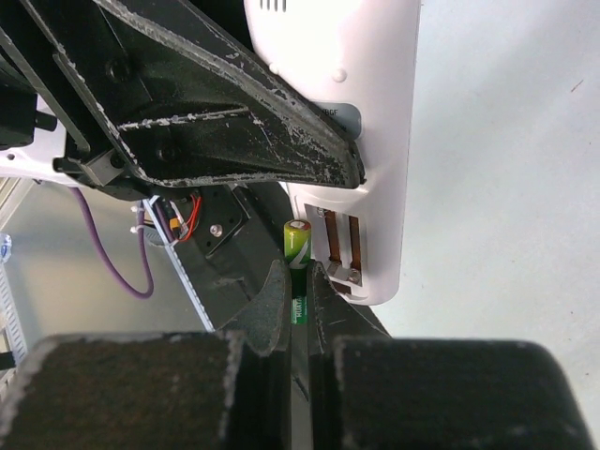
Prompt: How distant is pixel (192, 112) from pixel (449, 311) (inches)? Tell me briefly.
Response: The distance of pixel (449, 311) from pixel (192, 112) is about 10.4 inches.

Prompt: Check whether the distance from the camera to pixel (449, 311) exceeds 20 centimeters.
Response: yes

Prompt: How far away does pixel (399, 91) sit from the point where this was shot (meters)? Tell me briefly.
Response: Along the camera's viewing axis, pixel (399, 91) is 0.096 meters out.

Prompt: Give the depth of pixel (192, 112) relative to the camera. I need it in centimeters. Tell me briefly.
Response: Looking through the camera, pixel (192, 112) is about 11.2 centimeters away.

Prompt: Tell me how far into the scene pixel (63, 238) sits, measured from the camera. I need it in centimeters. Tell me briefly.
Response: The z-distance from the camera to pixel (63, 238) is 57.2 centimeters.

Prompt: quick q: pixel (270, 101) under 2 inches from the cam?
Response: no

